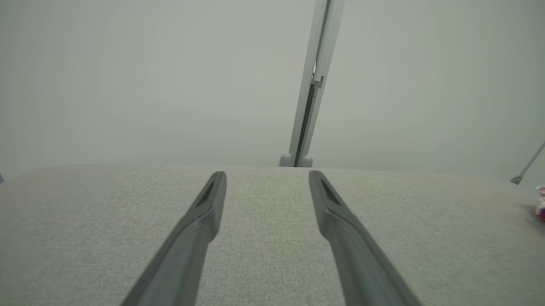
Prompt: I want the one farther from the camera, the surface at <151, 67> or the surface at <479, 134>.
Response: the surface at <479, 134>

Prompt: At what distance from the camera does the surface at <400, 38> appear?
Response: 58.6 centimeters

Prompt: Distance of the surface at <190, 230> relative to the surface at <116, 41>?
Response: 66.8 centimeters

Prompt: What is the Euclidean distance between the surface at <479, 134> and the surface at <151, 67>?
Response: 115.7 centimeters

Prompt: How far does the camera sit from the surface at <116, 41>?
Response: 51.1 centimeters

Prompt: Do you think the surface at <190, 230> or the surface at <113, 193> is closer to the camera?
Response: the surface at <190, 230>

Prompt: The surface at <124, 114> from the surface at <400, 38>, distance?
Response: 83.2 centimeters

